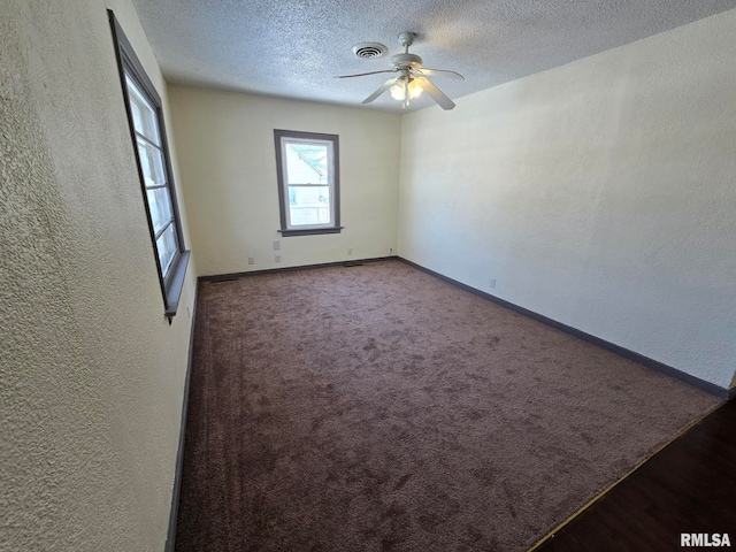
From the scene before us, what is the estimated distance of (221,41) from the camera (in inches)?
95.5

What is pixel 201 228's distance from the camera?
4117 mm

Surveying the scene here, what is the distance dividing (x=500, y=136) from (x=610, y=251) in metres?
1.68

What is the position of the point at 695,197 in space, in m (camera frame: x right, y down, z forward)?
(2.25, -0.54, 2.12)

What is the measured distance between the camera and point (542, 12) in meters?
1.93

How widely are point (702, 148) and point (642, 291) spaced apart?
3.44ft

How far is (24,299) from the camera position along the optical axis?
494 mm

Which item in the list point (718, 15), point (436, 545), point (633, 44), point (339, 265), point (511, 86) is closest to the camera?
point (436, 545)

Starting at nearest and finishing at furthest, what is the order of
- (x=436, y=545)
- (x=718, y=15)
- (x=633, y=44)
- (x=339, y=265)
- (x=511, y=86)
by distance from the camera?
(x=436, y=545) → (x=718, y=15) → (x=633, y=44) → (x=511, y=86) → (x=339, y=265)

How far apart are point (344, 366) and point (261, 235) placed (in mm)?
2785

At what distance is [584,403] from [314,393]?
1.81m

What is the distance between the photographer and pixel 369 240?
17.4 feet

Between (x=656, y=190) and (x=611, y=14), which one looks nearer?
(x=611, y=14)

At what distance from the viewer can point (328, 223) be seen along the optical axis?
496cm

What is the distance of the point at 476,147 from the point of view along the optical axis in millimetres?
3746

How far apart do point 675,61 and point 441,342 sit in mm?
2631

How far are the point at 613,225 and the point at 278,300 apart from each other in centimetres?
336

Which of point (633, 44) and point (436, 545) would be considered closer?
point (436, 545)

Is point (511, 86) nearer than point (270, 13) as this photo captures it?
No

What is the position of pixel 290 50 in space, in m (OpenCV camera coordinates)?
(-0.64, -1.85, 2.53)

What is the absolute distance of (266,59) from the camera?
273cm

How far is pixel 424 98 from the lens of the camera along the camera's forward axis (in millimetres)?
3863

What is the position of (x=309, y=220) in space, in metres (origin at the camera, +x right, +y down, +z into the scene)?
(-0.91, -0.87, 4.82)
